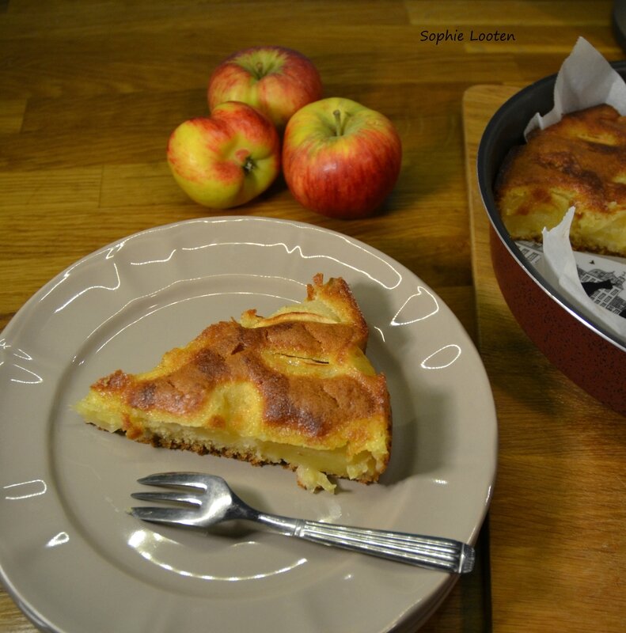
Q1. What depth would a depth sensor at the camera report for the fork handle?
1: 135.7 cm
2: 91.4 cm
3: 41.5 cm
4: 61.6 cm
A1. 3

Q2. depth from camera for the point at (445, 213)
1: 28.9 cm
2: 252.8 cm
3: 59.6 cm
4: 122.7 cm
A2. 3

Q3. Check if the apple cake at (263, 392) is closer to camera than the point at (422, 198).
1: Yes
2: No
A3. 1

Q4. Work out how far the apple cake at (263, 392) is from the silver fork at (228, 506).
1: 18.7 cm
2: 9.7 cm
3: 5.1 cm
A4. 3

Q5. Of the yellow and red apple at (341, 157) and the silver fork, which sits deeper in the scene?
1: the yellow and red apple
2: the silver fork
A5. 1

Q6. How do the fork tine at (168, 497) and the point at (16, 18) compare, which is closer to the camera?
1: the point at (16, 18)
2: the fork tine at (168, 497)
A6. 2

Q7. Give the depth of the point at (118, 532) relative to the camera.
1: 43.3 cm
2: 91.7 cm
A7. 1

Q8. Compute the norm of the vector from the point at (445, 213) to the fork handle at (383, 543).
1: 15.3 cm
2: 37.5 cm
3: 9.8 cm
4: 24.0 cm
A8. 4

